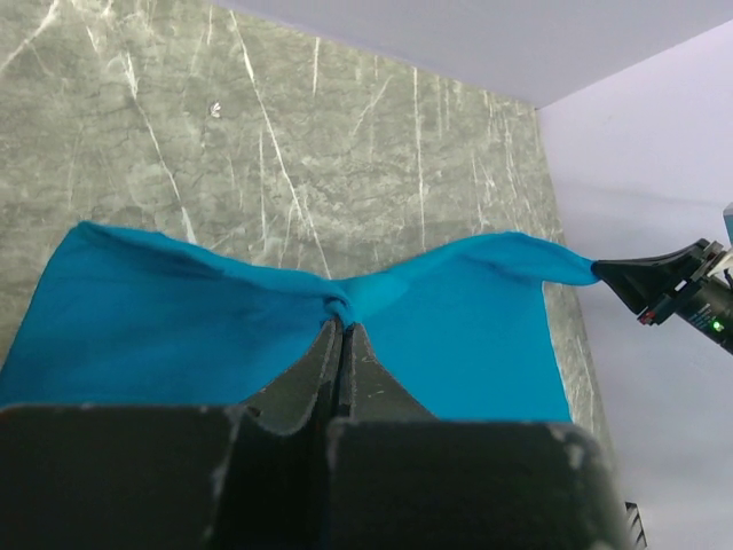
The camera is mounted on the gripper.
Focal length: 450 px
Is point column 357, row 244 farther from the camera than point column 63, row 384, or is it the other way around? Answer: point column 357, row 244
Which is at a greater distance from the camera, point column 718, row 206 or point column 94, row 158? Answer: point column 718, row 206
how about point column 588, row 117, is it farther than 120 centimeters from the camera
True or false? Answer: False.
What's the spatial distance between point column 718, row 206 and point column 357, row 244? [centimeters] Just the number. Answer: 56.0
From the camera's viewpoint, is point column 491, row 198 closer in than point column 557, row 116? True or false? Answer: True.
Distance from point column 588, row 117 to point column 557, row 116? [centimeters] Just the number. Answer: 5.2
